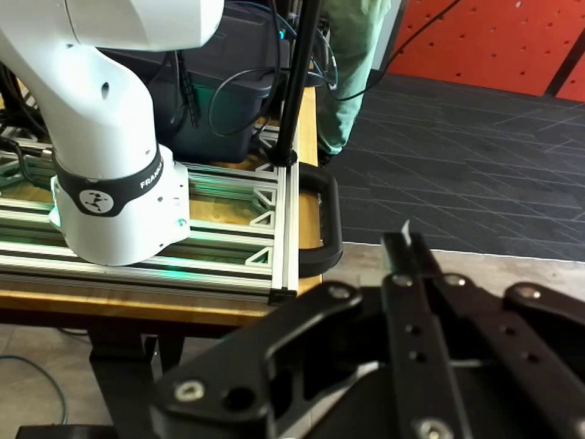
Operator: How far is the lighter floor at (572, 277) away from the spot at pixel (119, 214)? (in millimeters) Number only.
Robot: 2151
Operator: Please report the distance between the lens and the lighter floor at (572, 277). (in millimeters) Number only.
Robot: 2038
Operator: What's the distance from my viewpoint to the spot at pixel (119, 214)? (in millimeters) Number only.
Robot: 553
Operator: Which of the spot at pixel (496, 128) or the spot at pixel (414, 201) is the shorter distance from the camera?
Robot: spot at pixel (414, 201)
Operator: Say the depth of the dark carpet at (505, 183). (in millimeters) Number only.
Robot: 2456
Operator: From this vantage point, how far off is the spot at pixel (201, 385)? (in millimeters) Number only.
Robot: 88
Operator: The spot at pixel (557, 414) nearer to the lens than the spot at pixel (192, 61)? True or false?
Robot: true
